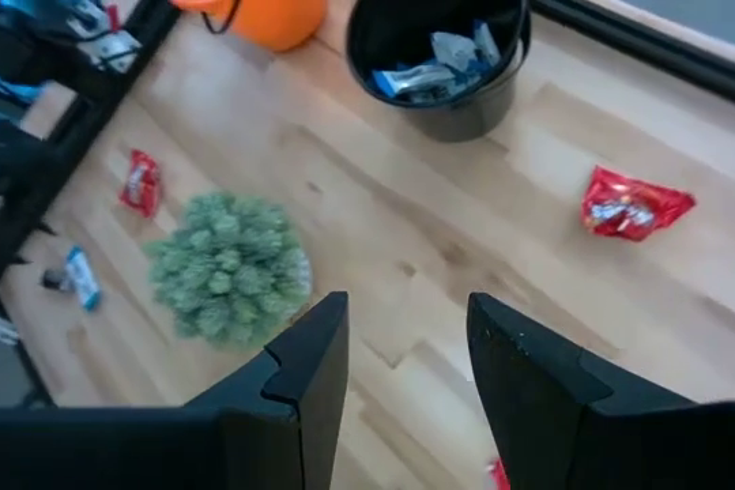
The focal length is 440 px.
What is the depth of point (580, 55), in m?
0.41
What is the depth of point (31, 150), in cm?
44.8
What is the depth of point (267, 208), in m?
0.42
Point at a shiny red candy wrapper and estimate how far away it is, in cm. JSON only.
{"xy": [632, 206], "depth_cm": 35.5}
